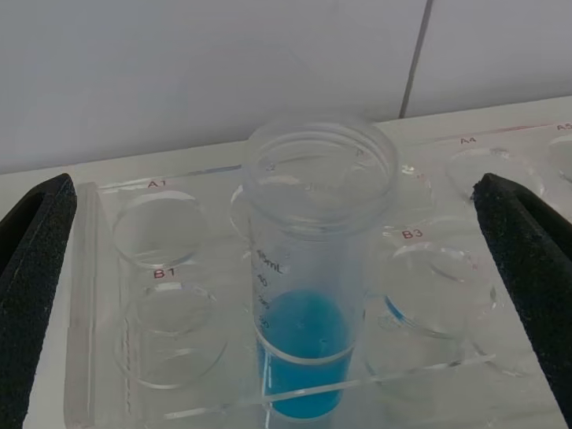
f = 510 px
1. How far off is the spot at 147,47 from whoever took this picture?
A: 0.243 metres
B: 0.516 metres
C: 0.054 metres
D: 0.114 metres
A
2. Tell me how far into the scene the spot at 42,123 sits, measured from the camera.
A: 0.257 metres
B: 0.064 metres
C: 0.129 metres
A
3. depth from camera for the spot at 44,382
A: 0.209 metres
B: 0.398 metres
C: 0.057 metres
D: 0.109 metres
A
4. Tell me the distance between the camera and the spot at 218,64.
A: 0.261 metres
B: 0.143 metres
A
5. What's the 3D distance the spot at 455,164 to the spot at 44,382?
A: 0.187 metres
B: 0.089 metres
A
6. I need to know: is the spot at 455,164 nearer the camera than the spot at 486,50 is?
A: Yes
B: No
A
7. How far apart are the spot at 486,50 and the spot at 67,137 in real space, point to point?
A: 0.520 metres
B: 0.245 metres
B
